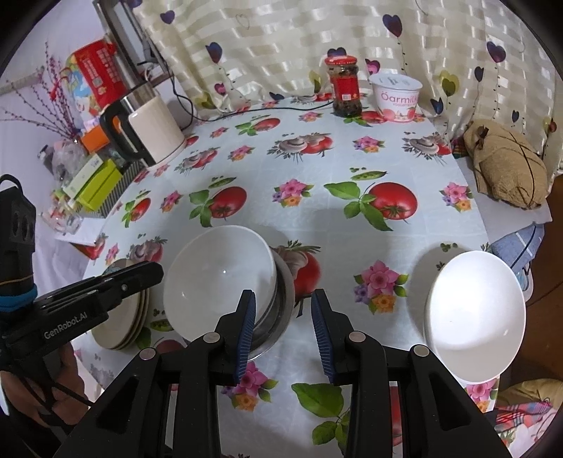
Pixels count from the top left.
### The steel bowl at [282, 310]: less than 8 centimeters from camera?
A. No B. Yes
A. No

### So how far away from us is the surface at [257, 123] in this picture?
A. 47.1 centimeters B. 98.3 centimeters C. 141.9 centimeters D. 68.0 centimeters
A. 47.1 centimeters

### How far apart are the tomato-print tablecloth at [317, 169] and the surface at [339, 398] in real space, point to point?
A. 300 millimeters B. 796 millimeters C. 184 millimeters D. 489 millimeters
A. 300 millimeters

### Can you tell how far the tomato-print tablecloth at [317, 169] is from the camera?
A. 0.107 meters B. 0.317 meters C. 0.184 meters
B. 0.317 meters

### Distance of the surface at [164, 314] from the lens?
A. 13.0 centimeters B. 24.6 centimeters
B. 24.6 centimeters

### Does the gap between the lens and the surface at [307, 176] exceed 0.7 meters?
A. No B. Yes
A. No

